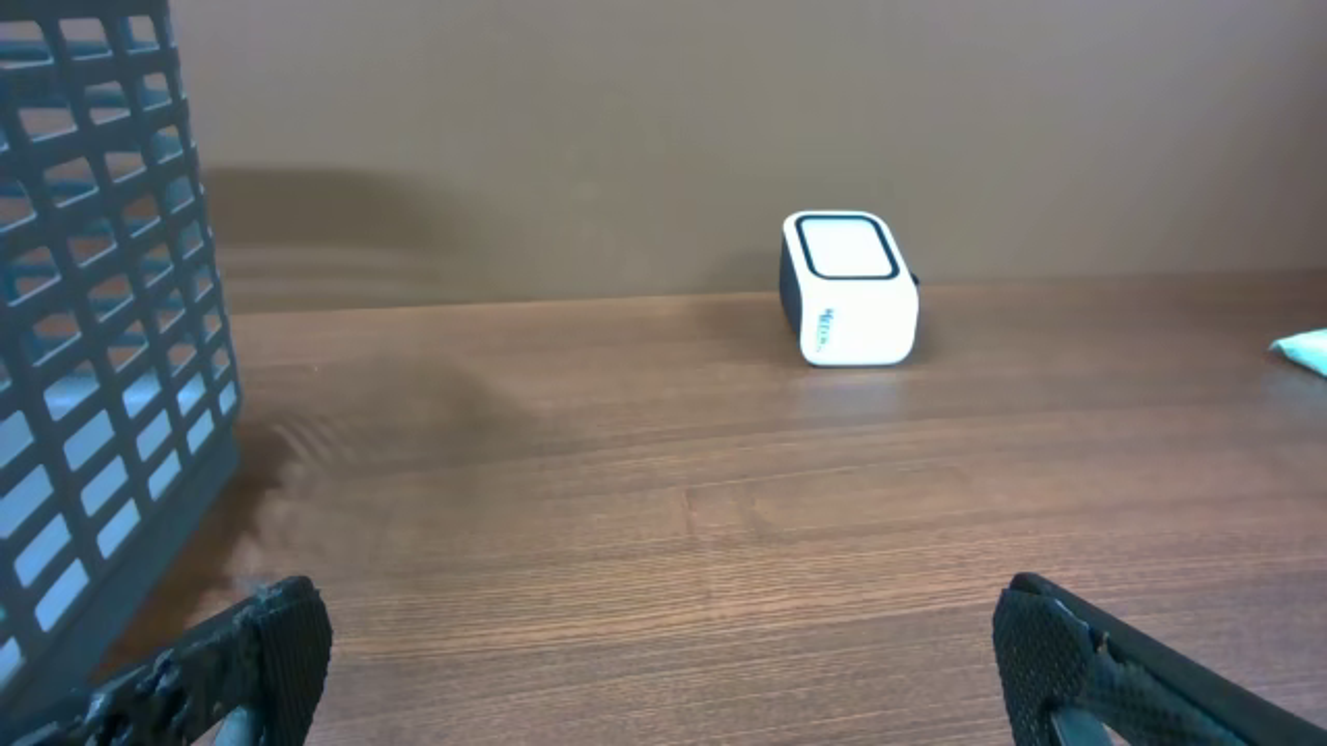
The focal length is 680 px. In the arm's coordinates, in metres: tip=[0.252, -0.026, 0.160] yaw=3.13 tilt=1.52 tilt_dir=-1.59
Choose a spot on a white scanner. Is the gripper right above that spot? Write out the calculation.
White scanner: pixel (844, 278)
Where the gripper would land: below the image
Offset right in the image ≈ 0.138 m
Offset up in the image ≈ 0.410 m
Image right, in the arm's axes = (cos(yaw), sin(yaw)) = (cos(3.13), sin(3.13)) = (-1.000, 0.012)
Image up, in the arm's axes = (-sin(yaw), cos(yaw)) = (-0.012, -1.000)
Move = offset right × image right + offset up × image up = 0.138 × (-1.000, 0.012) + 0.410 × (-0.012, -1.000) = (-0.143, -0.408) m
Target = tip + move = (0.252, -0.026) + (-0.143, -0.408) = (0.109, -0.434) m
Length of the move = √((-0.143)² + (-0.408)²) = 0.432 m
Lined up (within 0.02 m)? 0.432 ≥ 0.02, so no
